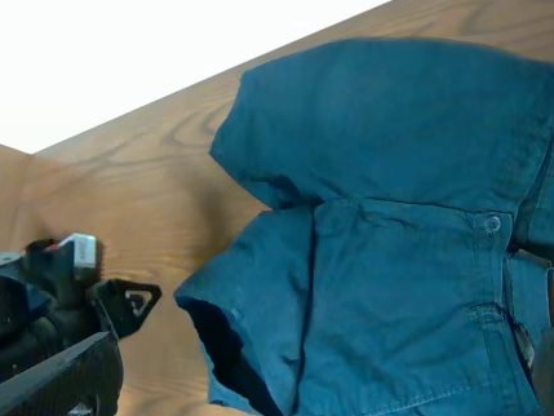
Input: Range to point (74, 74)? Use a full sentence.
Output: Point (74, 74) appears at a camera distance of 790 mm.
Input: depth from camera for point (421, 109)
Use a full sentence.
Output: The camera is separated from point (421, 109) by 485 mm.
Input: Quick one: depth of point (109, 7)? Use a full sentence.
Output: The camera sees point (109, 7) at a depth of 634 mm.
